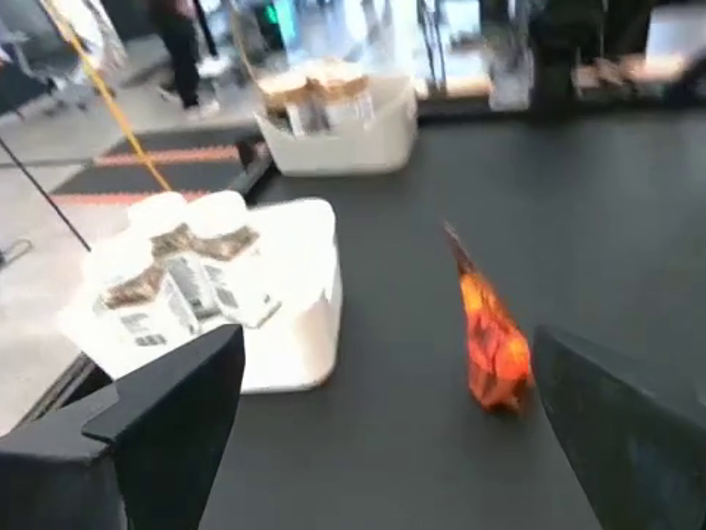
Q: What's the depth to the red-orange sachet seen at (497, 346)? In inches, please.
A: 11.1 inches.
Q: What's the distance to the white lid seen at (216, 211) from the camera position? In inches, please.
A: 14.3 inches.
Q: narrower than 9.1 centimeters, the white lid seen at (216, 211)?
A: Yes.
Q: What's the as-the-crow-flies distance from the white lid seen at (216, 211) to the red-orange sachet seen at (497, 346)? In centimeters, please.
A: 22.3 centimeters.
